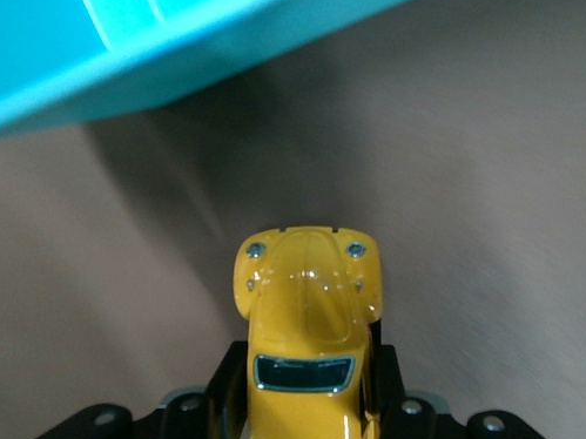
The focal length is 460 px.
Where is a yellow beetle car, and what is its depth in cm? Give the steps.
Pixel: (307, 282)
Edges: (248, 358), (371, 358)
Span in pixels = 371 - 248 = 123 px
True span ≈ 3.8 cm
Depth = focal length · true span / span in pixels = 460 · 3.8 / 123 = 14.2 cm
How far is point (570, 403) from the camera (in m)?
0.191
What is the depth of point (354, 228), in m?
0.177
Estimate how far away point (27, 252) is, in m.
0.184
